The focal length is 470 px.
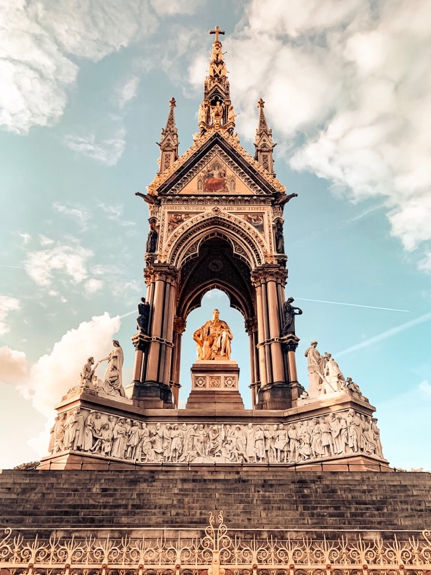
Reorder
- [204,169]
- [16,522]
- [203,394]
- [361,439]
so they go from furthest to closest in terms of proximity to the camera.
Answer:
1. [204,169]
2. [203,394]
3. [361,439]
4. [16,522]

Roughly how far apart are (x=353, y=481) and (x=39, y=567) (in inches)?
338

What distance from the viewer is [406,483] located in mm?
11500

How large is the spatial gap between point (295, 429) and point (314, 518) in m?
7.04

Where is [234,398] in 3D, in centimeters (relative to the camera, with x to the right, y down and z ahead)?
(78, 459, 1936)

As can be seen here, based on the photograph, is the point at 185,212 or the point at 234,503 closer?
the point at 234,503

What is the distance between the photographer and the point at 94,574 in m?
6.45

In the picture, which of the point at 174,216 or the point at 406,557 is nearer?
the point at 406,557

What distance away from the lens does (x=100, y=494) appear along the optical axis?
1095 centimetres

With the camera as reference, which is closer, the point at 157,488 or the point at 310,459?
the point at 157,488

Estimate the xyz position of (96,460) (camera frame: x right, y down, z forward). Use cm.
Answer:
(-384, 558, 1502)

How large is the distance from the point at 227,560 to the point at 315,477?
6.55 metres

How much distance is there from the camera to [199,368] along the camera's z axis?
20.4 metres

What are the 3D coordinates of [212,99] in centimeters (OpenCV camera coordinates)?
(-18, -1168, 2902)

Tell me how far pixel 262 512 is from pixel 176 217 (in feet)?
48.7

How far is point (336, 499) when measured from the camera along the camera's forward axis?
10.8 m

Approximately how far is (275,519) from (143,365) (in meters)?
10.3

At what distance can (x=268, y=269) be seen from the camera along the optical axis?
21016 millimetres

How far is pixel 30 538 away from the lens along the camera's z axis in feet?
29.3

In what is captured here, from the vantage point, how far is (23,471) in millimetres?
11797

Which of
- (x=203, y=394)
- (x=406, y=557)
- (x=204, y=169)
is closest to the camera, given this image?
(x=406, y=557)

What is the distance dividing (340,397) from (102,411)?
321 inches

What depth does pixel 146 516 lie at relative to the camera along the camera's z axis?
391 inches
